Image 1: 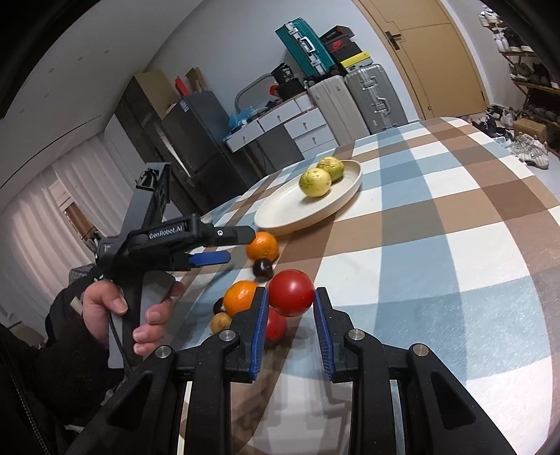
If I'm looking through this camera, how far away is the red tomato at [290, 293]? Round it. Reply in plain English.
Measured from the camera, the red tomato at [290, 293] is 12 cm away.
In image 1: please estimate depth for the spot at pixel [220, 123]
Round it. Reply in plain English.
The spot at pixel [220, 123] lies at roughly 204 cm from the camera.
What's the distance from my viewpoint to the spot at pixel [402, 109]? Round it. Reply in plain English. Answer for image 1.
Relative to the camera, the spot at pixel [402, 109] sits at a depth of 130 cm.
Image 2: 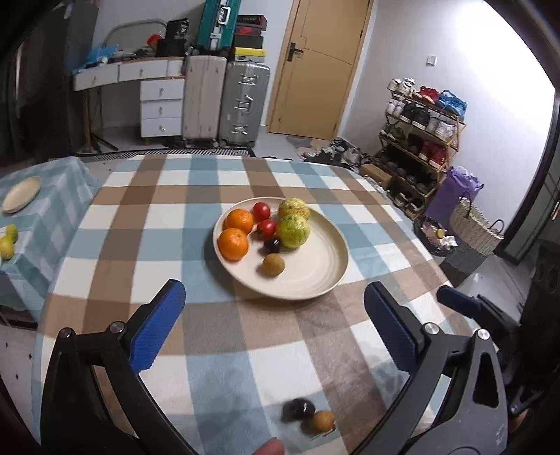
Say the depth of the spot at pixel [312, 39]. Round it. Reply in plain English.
The spot at pixel [312, 39] is at a depth of 167 cm.
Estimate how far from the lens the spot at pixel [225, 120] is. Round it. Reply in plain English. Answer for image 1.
The spot at pixel [225, 120] is at a depth of 212 cm.
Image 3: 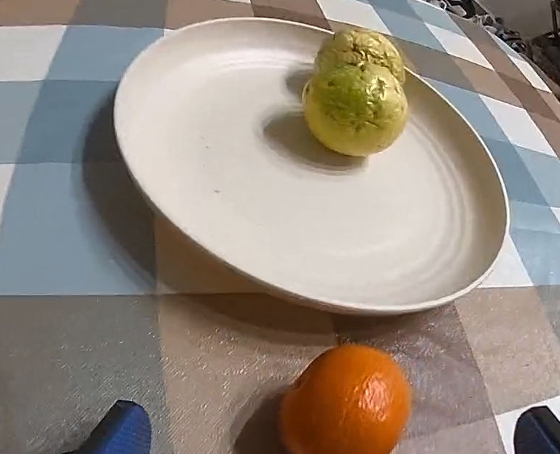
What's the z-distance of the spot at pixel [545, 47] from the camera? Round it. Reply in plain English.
The camera is separated from the spot at pixel [545, 47] by 147 cm.
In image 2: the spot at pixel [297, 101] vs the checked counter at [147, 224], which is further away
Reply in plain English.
Of the spot at pixel [297, 101] and the checked counter at [147, 224], the one farther from the camera is the spot at pixel [297, 101].
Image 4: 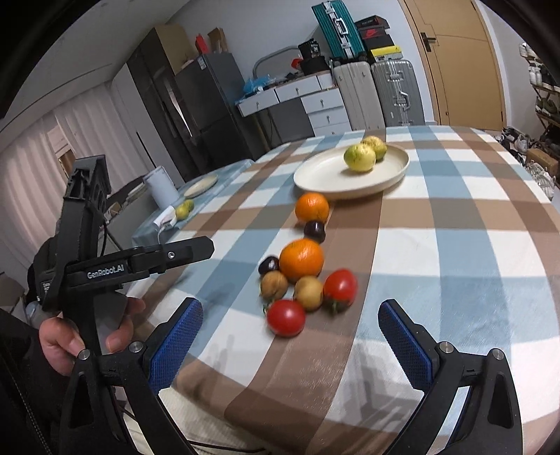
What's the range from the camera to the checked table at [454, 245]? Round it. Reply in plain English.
The checked table at [454, 245] sits 17 cm from the camera.
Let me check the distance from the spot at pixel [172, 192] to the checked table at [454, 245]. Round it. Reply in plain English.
The spot at pixel [172, 192] and the checked table at [454, 245] sit about 125 cm from each other.
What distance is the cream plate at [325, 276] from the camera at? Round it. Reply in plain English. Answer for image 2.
The depth of the cream plate at [325, 276] is 29 cm.
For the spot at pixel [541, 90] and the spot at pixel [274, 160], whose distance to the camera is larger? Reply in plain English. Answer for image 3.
Measured from the camera, the farther of the spot at pixel [541, 90] and the spot at pixel [274, 160] is the spot at pixel [541, 90].
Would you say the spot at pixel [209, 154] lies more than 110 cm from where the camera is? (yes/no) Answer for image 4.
yes
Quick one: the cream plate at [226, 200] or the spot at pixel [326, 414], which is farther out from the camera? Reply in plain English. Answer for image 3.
Between the spot at pixel [326, 414] and the cream plate at [226, 200], the one lying at greater depth is the cream plate at [226, 200].
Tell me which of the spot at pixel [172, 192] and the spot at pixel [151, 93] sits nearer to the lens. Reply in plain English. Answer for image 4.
Of the spot at pixel [151, 93] and the spot at pixel [172, 192], the one nearer the lens is the spot at pixel [172, 192].
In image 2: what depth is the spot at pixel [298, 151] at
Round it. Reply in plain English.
Seen from the camera, the spot at pixel [298, 151] lies at a depth of 204 cm.
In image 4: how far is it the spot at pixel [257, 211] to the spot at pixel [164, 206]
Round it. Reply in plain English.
Measured point to point, the spot at pixel [257, 211] and the spot at pixel [164, 206] are 96 cm apart.
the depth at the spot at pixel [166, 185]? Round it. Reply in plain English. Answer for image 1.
The camera depth at the spot at pixel [166, 185] is 24 cm.
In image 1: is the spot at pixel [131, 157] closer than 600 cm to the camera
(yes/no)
yes
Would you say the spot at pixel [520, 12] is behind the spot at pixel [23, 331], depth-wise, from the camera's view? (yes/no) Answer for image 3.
yes
